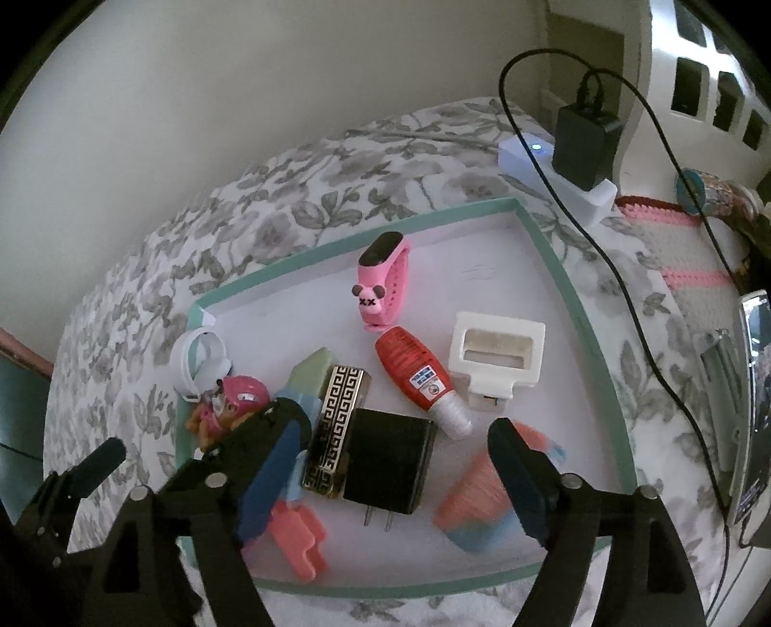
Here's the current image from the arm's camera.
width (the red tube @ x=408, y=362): 26mm
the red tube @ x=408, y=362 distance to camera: 167mm
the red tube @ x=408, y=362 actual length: 76mm
